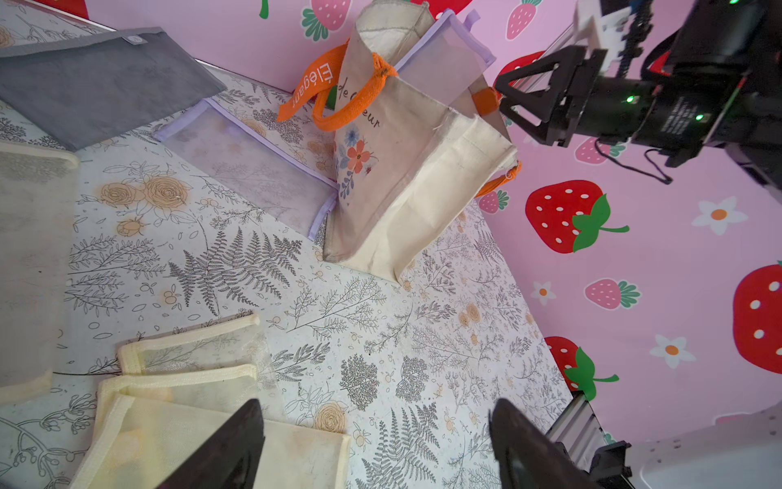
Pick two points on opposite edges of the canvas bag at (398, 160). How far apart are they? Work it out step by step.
Physical size ≈ 28.4 cm
Endpoints: (313, 63), (451, 220)
Size in the image = sqrt((451 - 313)^2 + (220 - 63)^2) = 209 px
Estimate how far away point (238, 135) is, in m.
0.418
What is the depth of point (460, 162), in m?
0.341
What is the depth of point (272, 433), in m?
0.275
